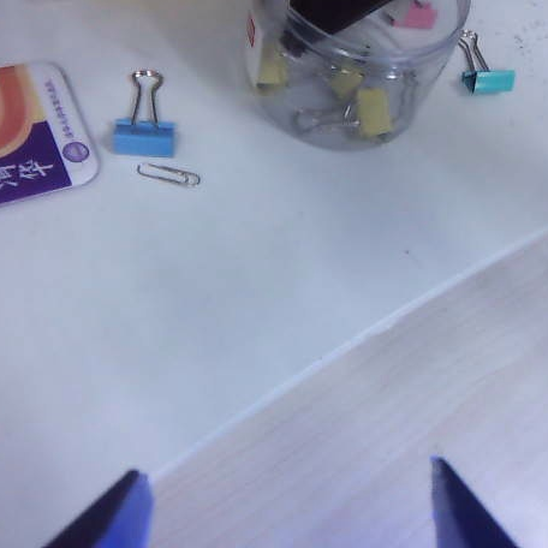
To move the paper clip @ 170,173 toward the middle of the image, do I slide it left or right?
right
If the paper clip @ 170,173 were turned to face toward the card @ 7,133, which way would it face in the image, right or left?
left
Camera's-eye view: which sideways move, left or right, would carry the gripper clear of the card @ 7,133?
right
